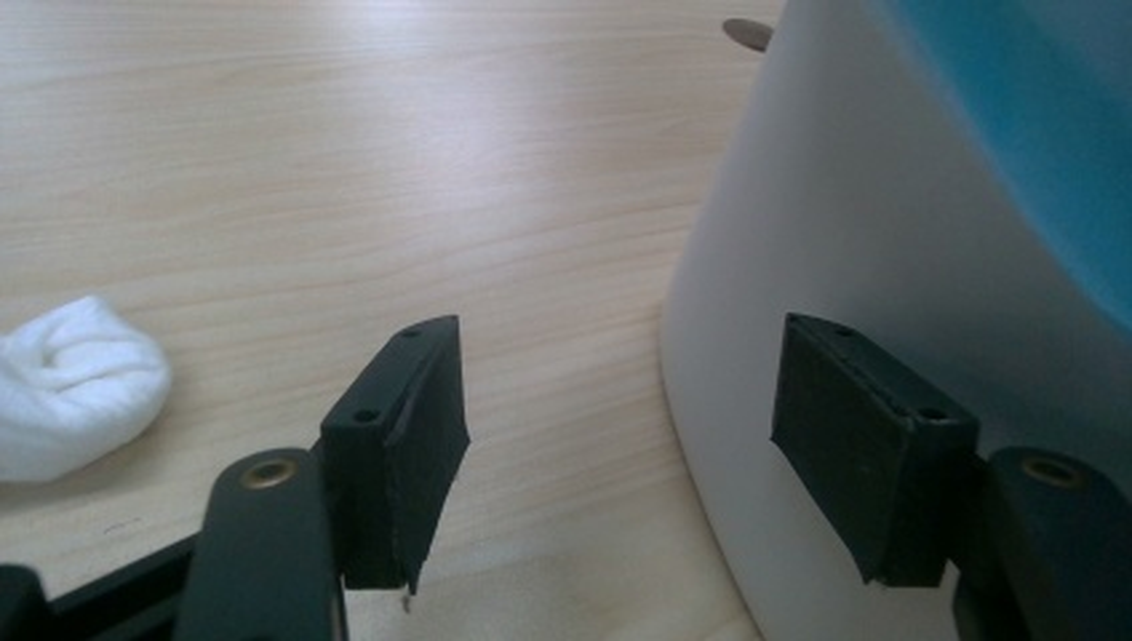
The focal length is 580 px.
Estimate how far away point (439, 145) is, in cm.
24.2
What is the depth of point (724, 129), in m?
0.299
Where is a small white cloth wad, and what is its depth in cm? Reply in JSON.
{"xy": [73, 385], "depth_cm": 12.8}
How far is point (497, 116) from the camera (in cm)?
26.5
